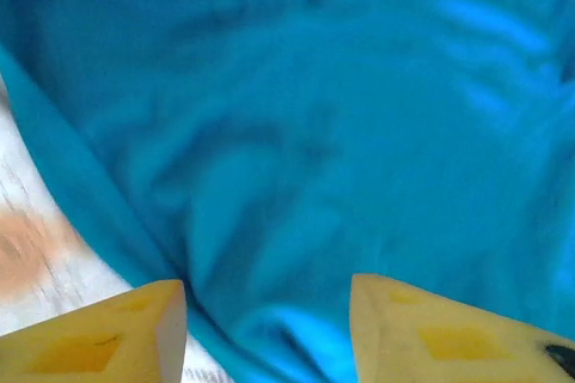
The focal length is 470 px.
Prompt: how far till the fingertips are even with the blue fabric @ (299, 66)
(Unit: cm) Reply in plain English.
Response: Along the tool axis, the blue fabric sits beyond the tool tip by 17.6 centimetres.

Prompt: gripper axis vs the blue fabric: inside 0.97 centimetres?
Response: no

